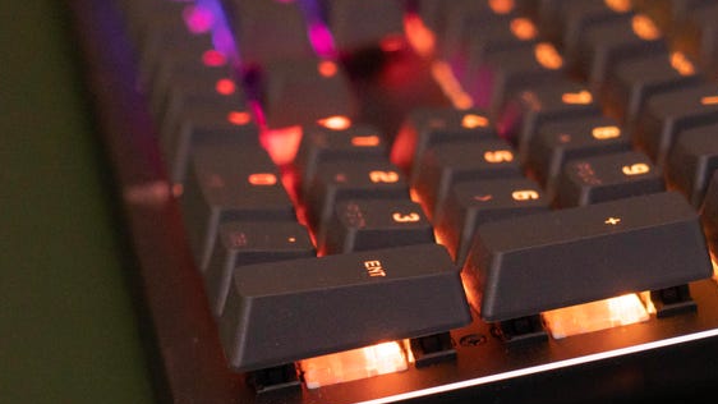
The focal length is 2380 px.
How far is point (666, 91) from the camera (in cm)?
41.4
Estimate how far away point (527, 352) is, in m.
0.362
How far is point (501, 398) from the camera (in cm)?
36.0
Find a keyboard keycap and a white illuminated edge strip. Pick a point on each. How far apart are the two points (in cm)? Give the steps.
Keyboard keycap: pixel (584, 248), depth ~ 36.3 cm
White illuminated edge strip: pixel (686, 338), depth ~ 36.5 cm
Difference across the image ~ 2.1 cm
Depth difference = 36.5 - 36.3 = 0.2 cm
Distance = sqrt(difference across the image**2 + depth difference**2) = sqrt(2.1**2 + 0.2**2) = 2.1 cm
